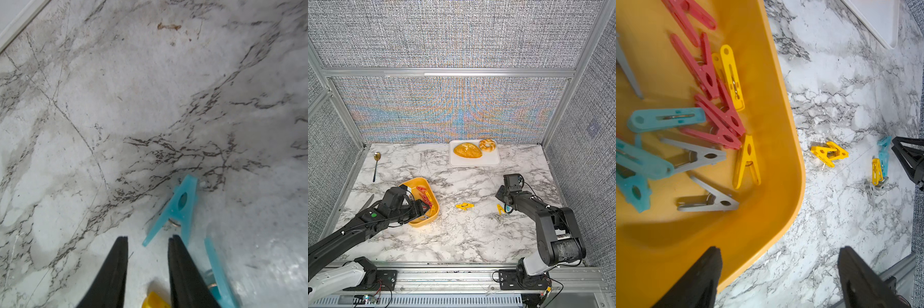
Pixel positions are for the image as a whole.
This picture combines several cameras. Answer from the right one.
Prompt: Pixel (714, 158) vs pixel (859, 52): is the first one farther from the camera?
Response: No

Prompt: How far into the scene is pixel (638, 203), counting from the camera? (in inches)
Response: 5.2 in

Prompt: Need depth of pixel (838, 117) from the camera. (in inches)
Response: 11.7 in

